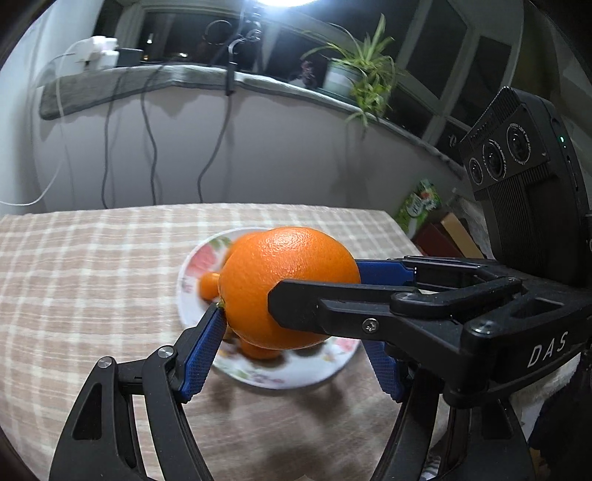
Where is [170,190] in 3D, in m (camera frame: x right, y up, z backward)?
(-0.275, 0.125, -0.451)

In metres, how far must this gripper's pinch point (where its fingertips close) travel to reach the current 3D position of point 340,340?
0.09

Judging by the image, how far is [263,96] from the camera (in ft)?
1.27

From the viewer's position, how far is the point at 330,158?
22.26 inches

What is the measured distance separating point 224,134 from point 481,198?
45.5 cm

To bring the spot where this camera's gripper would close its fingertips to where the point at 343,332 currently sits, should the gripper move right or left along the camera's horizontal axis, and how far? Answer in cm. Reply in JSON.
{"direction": "right", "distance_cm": 1.7}

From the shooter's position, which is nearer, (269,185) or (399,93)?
(269,185)

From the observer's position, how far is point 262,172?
522 mm

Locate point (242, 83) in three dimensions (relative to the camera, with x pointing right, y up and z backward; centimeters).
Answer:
(-9.2, 30.4, -34.0)

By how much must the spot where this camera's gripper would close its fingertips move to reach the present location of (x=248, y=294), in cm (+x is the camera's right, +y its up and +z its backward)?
(-1.8, 1.4, 3.5)

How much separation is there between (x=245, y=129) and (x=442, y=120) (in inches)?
75.82

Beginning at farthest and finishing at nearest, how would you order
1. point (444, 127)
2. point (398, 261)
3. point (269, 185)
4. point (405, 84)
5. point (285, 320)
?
point (444, 127) → point (405, 84) → point (269, 185) → point (398, 261) → point (285, 320)

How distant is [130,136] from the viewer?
32.6cm

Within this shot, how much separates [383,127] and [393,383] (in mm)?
655

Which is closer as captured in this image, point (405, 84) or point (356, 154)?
point (356, 154)

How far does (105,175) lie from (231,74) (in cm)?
33.2

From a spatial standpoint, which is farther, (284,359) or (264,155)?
(264,155)

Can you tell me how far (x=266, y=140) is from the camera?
0.47 meters

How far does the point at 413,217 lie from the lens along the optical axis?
798 millimetres

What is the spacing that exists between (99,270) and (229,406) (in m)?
0.19

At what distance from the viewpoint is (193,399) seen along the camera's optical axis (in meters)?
0.14

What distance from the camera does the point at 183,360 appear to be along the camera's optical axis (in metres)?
0.07

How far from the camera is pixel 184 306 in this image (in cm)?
16.2

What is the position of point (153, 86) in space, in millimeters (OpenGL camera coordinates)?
(-247, 285, -275)

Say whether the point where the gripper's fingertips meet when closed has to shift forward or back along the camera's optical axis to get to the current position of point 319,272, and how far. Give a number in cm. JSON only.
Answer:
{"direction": "back", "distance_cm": 3.0}

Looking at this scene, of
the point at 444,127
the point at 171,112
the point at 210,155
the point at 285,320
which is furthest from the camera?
the point at 444,127

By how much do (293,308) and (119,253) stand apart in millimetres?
235
